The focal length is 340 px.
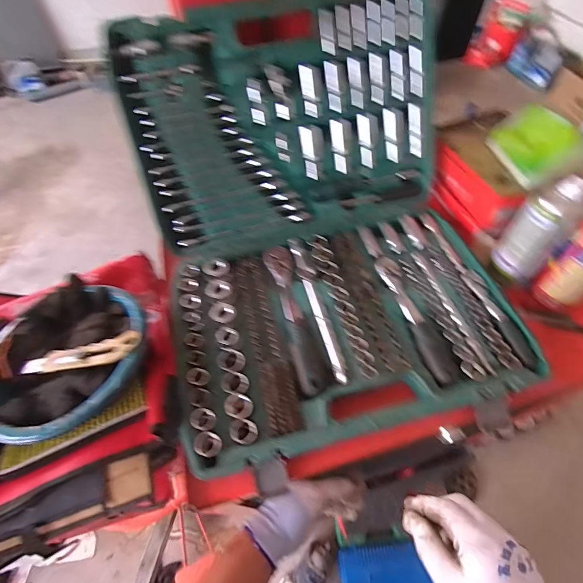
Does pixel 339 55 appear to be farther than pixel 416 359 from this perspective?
Yes

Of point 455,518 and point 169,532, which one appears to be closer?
point 455,518

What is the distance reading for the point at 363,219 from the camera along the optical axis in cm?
59.9

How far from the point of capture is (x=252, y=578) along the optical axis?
401 mm

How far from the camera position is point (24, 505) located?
397mm

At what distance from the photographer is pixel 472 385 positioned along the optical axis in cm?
42.3

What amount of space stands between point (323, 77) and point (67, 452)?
0.616 metres

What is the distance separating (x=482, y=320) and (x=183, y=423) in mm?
409

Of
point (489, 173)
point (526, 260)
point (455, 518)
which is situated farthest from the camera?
point (489, 173)

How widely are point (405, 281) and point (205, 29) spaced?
44.9 centimetres

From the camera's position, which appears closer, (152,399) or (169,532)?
(152,399)

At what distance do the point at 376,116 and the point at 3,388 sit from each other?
0.646 metres

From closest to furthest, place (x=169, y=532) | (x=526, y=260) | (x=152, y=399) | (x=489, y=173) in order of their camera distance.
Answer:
(x=152, y=399), (x=526, y=260), (x=489, y=173), (x=169, y=532)

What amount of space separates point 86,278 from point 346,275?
1.333 feet

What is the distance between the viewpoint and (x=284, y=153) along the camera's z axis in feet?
1.762

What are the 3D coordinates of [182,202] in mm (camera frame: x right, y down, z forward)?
(-175, -142, 548)

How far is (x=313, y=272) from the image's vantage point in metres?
0.535

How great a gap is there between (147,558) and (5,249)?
2.087 m

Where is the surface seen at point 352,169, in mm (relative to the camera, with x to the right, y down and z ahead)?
(101, -203, 571)

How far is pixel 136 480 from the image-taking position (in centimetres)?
40.6

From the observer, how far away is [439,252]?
0.555m

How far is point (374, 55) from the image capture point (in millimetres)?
510

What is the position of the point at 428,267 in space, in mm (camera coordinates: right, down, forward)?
(214, -37, 540)
